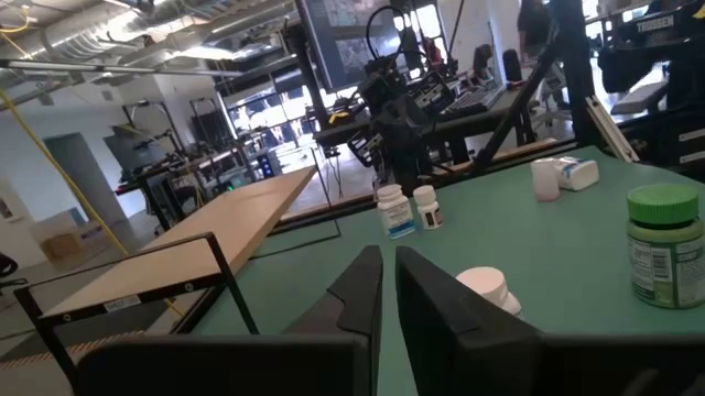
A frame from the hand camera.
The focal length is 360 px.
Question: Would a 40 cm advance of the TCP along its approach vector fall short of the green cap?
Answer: no

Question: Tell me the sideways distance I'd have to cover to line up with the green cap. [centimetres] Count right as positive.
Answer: +23.3

